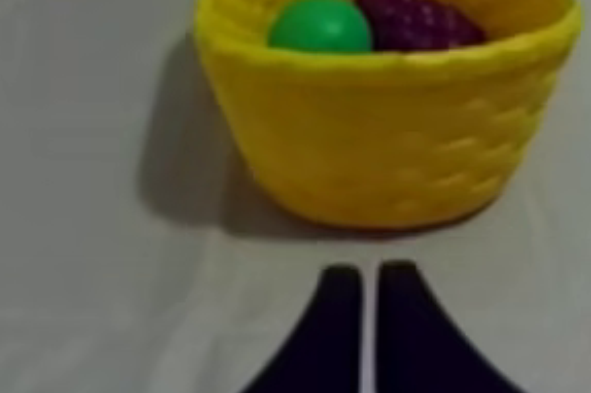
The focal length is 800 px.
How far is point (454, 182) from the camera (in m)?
0.39
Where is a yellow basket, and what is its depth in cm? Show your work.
Location: (381, 134)
Edge pixels: (200, 56), (565, 56)
Size in pixels = 565 - 200 = 365 px
True size: about 16.5 cm
Distance from the camera = focal length * true size / size in pixels = 800 * 16.5 / 365 = 36.2 cm
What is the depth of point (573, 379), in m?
0.32
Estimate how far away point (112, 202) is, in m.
0.44
